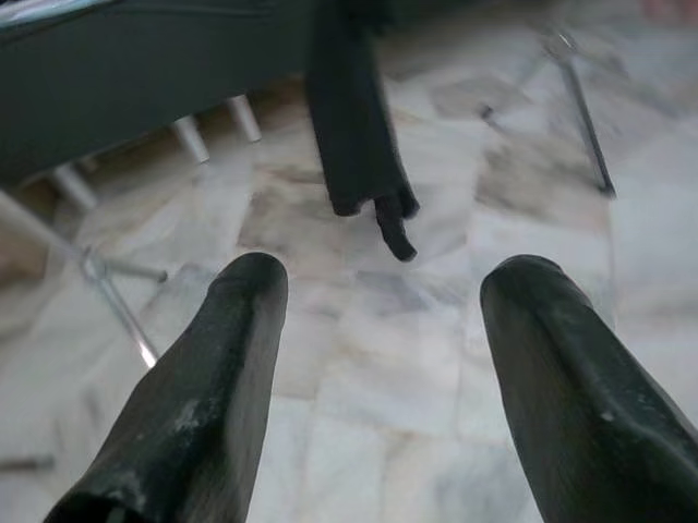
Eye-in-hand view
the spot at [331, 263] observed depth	1063 mm
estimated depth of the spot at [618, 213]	976 mm
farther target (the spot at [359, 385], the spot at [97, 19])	the spot at [97, 19]
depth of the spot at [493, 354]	100 mm
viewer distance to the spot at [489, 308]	103 mm
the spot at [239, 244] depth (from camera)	1176 mm
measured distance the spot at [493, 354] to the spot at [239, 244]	1127 mm
